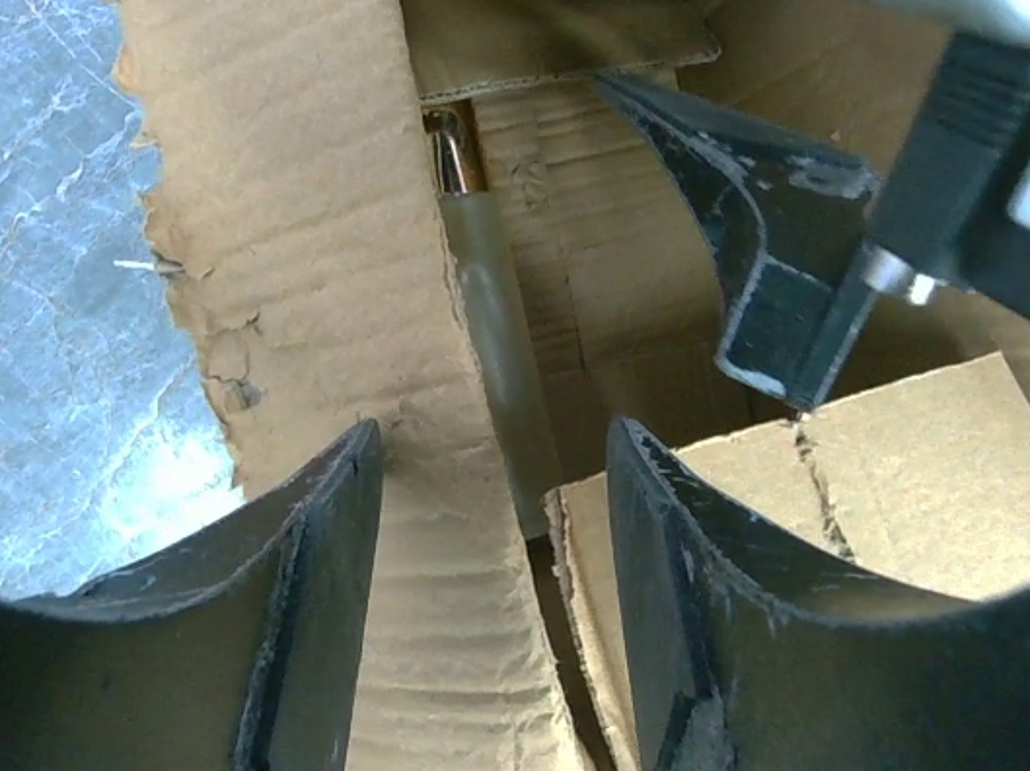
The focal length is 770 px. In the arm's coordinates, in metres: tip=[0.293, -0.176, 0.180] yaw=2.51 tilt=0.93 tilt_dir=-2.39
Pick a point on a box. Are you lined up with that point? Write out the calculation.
Box: pixel (279, 67)
Spot straight below the gripper: (492, 442)
Gap right in the image ≈ -0.041 m
Gap up in the image ≈ 0.071 m
Image right, in the arm's axes = (cos(yaw), sin(yaw)) = (cos(2.51), sin(2.51)) = (-0.807, 0.590)
Image up, in the arm's axes = (-sin(yaw), cos(yaw)) = (-0.590, -0.807)
Move = gap right × image right + gap up × image up = -0.041 × (-0.807, 0.590) + 0.071 × (-0.590, -0.807) = (-0.009, -0.081) m
New position = tip + move = (0.293, -0.176) + (-0.009, -0.081) = (0.284, -0.257) m
Distance to move = √((-0.009)² + (-0.081)²) = 0.081 m
Lined up (within 0.02 m)? 0.081 ≥ 0.02, so no
